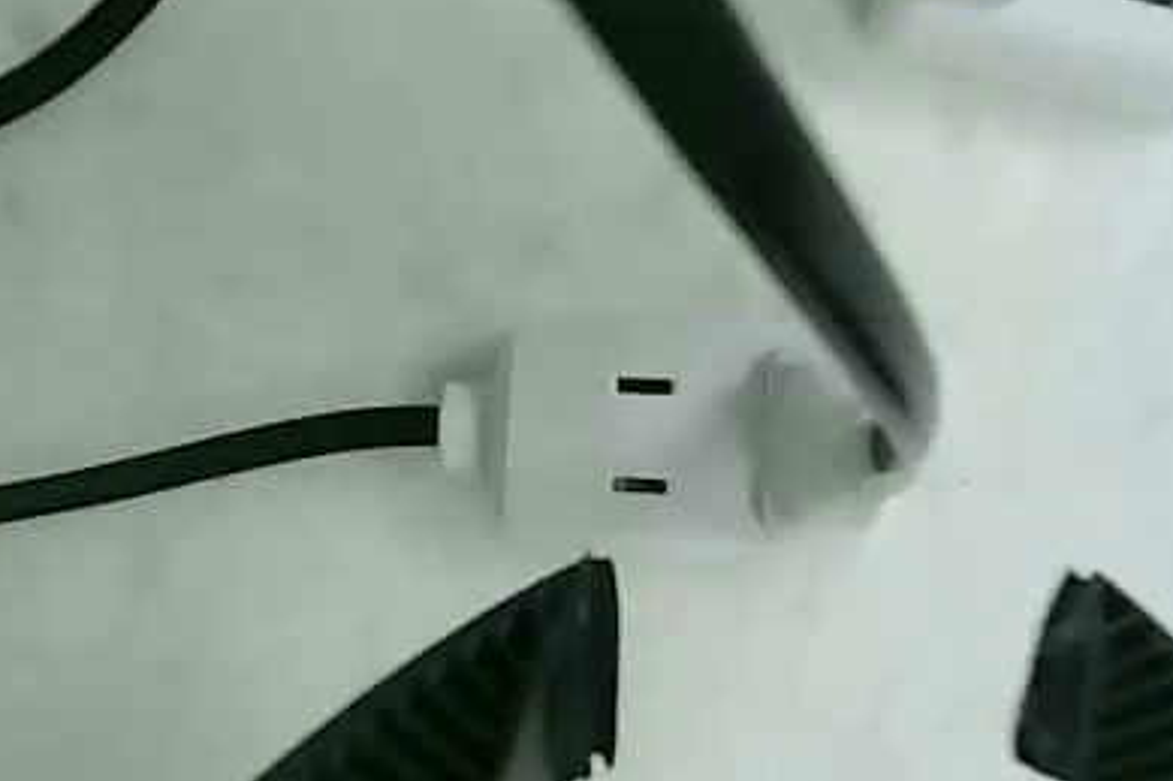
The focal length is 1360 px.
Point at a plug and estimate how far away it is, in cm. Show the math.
Location: (676, 435)
Edges: (665, 548), (678, 322)
Apparent span = sqrt((678 - 665)^2 + (548 - 322)^2) = 226 px
Physical span ≈ 2.8 cm
Depth = focal length * physical span / apparent span = 1360 * 2.8 / 226 = 16.8 cm
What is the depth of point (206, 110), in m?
0.178
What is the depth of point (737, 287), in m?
0.182
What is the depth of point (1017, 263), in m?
0.184
